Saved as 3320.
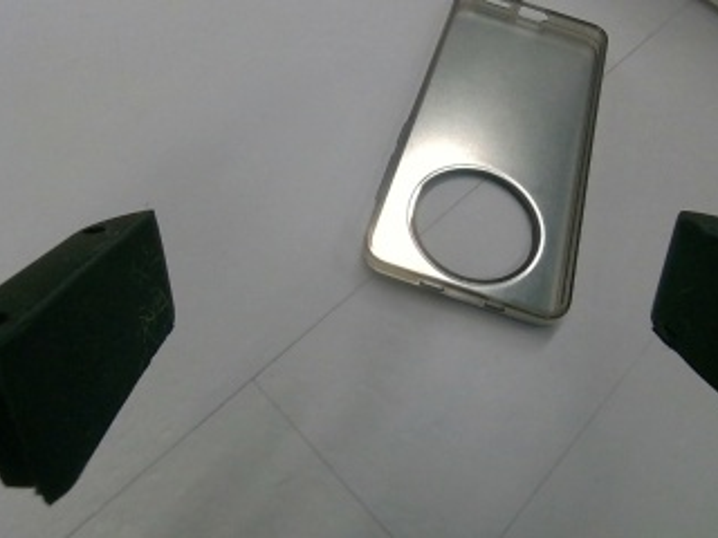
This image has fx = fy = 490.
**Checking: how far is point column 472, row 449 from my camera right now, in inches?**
6.5 inches

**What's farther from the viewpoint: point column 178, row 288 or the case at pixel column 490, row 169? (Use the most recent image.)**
The case at pixel column 490, row 169

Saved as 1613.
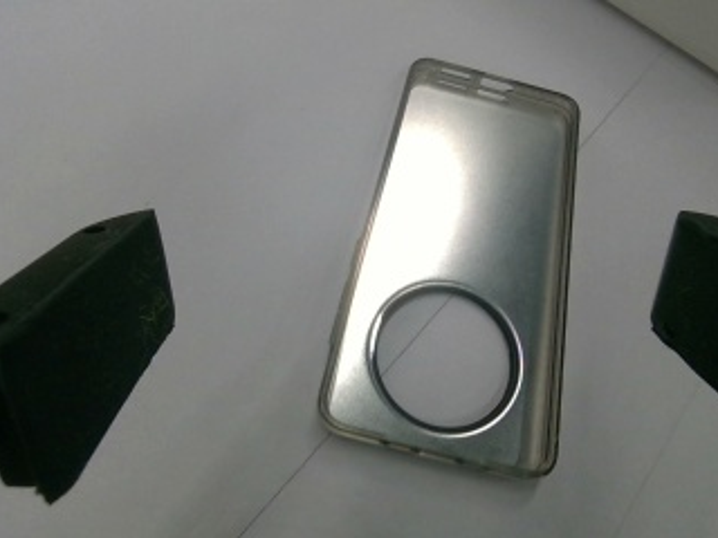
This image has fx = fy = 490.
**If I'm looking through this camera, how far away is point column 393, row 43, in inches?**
9.1 inches

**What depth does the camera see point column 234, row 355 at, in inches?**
6.7 inches

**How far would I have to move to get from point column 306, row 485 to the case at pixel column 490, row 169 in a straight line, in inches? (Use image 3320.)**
5.7 inches

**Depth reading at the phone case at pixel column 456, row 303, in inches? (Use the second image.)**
7.2 inches

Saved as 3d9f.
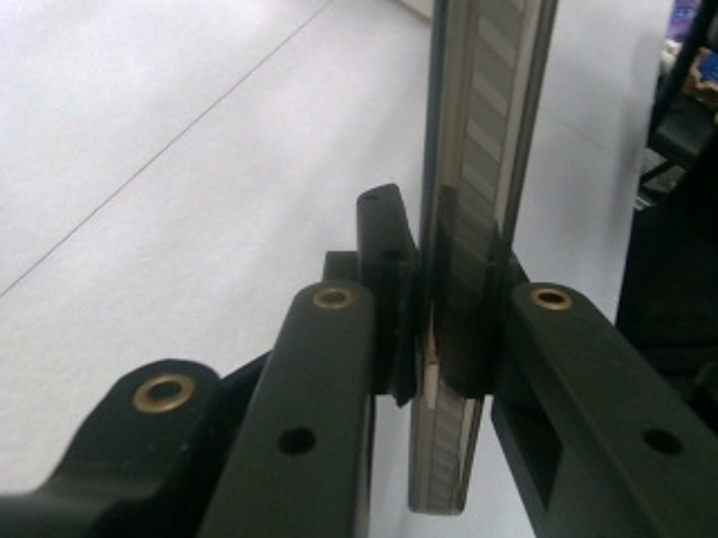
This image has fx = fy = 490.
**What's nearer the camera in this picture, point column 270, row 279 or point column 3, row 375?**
Point column 3, row 375

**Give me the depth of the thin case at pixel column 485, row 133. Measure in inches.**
2.7 inches

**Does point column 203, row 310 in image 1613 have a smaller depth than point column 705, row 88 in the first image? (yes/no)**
Yes

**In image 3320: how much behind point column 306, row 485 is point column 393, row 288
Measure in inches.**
1.2 inches

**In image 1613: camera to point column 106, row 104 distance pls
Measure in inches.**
8.1 inches

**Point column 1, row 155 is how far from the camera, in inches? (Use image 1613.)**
7.6 inches

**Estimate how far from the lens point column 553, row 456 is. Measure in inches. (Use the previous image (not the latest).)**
6.4 inches

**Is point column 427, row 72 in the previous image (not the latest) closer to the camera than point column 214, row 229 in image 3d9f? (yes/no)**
No

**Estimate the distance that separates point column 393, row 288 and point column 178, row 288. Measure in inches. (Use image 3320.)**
3.1 inches

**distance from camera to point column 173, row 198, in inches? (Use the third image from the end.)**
7.6 inches

